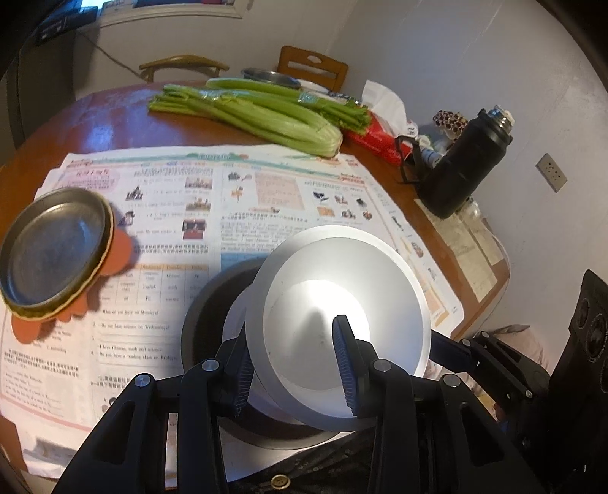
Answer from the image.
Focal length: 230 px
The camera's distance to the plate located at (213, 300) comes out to 155 mm.
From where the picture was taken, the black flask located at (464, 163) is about 357 mm away.
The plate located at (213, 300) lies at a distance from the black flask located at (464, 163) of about 493 mm.
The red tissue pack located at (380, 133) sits 461 mm from the camera.
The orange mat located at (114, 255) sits 154 mm from the camera.
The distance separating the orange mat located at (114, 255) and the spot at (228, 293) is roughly 111 mm.
